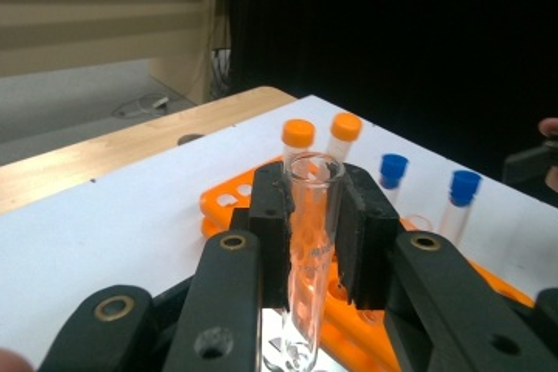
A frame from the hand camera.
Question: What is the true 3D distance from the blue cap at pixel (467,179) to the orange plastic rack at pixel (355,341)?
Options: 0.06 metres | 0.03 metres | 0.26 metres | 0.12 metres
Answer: 0.12 metres

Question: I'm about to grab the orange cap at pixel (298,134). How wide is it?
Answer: 0.02 metres.

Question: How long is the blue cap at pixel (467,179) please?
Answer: 0.02 metres.

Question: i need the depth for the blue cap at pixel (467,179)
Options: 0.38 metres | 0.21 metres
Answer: 0.21 metres

